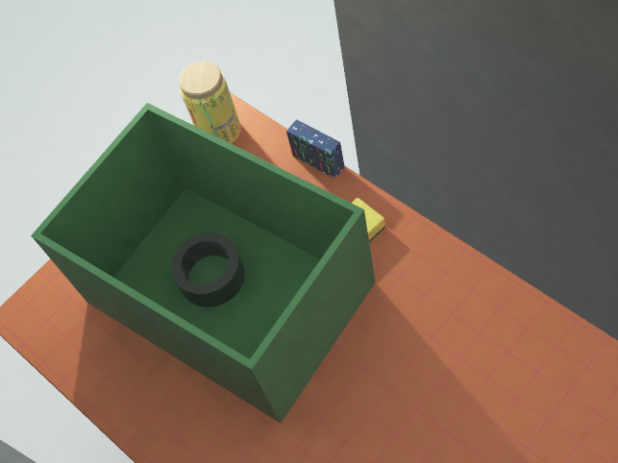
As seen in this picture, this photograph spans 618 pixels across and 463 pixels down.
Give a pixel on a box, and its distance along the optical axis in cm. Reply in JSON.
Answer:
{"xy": [315, 148], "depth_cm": 138.3}

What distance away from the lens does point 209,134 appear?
123.2 cm

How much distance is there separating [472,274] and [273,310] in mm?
310

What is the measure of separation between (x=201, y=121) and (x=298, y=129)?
16.3cm

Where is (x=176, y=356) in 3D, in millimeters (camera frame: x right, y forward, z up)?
(-200, 1297, -189)

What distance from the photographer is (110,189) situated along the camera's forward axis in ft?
4.19

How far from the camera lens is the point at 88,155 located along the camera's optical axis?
2.71 m

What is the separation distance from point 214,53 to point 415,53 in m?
1.35

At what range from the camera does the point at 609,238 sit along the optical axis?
1636 millimetres

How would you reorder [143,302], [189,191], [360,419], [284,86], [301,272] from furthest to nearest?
1. [284,86]
2. [189,191]
3. [301,272]
4. [360,419]
5. [143,302]

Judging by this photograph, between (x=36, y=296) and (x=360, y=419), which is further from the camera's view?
(x=36, y=296)

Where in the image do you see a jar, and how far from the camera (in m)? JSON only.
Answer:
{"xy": [210, 100], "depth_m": 1.379}

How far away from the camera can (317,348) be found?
1226 mm

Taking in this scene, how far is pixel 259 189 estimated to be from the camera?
126.8 cm

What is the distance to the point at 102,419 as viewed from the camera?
1275 millimetres

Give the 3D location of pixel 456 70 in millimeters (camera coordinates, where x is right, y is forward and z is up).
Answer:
(270, 1577, 295)

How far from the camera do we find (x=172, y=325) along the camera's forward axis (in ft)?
3.65

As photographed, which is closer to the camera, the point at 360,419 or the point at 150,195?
the point at 360,419

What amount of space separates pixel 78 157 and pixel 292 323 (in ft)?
5.89
